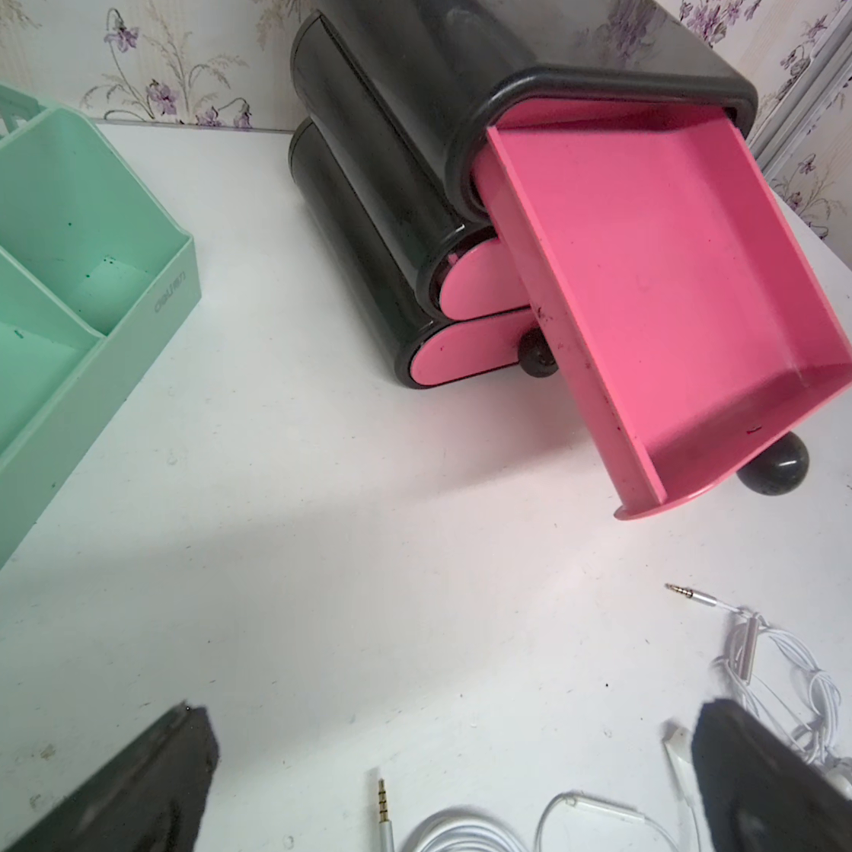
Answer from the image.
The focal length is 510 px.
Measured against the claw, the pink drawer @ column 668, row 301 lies right.
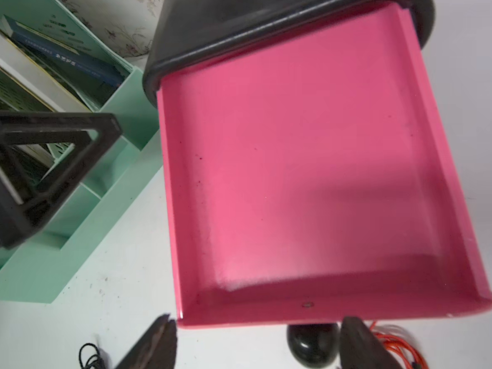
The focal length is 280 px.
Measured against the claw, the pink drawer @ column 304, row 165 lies right.
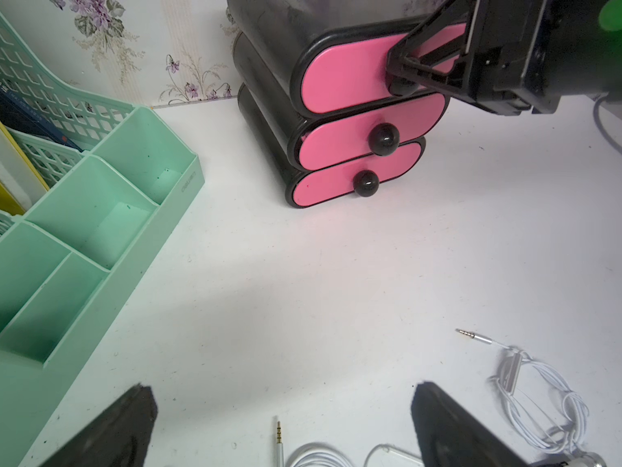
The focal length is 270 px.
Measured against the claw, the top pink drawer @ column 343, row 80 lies right.
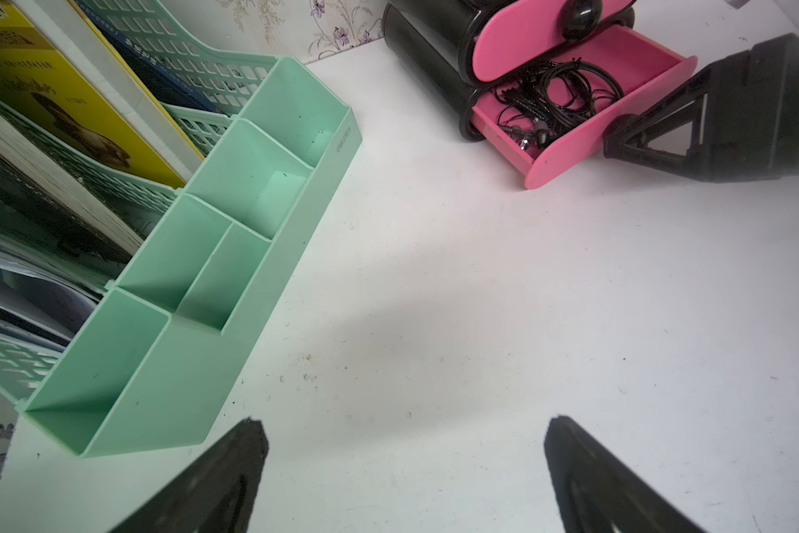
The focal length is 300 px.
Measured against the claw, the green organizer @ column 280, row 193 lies left.
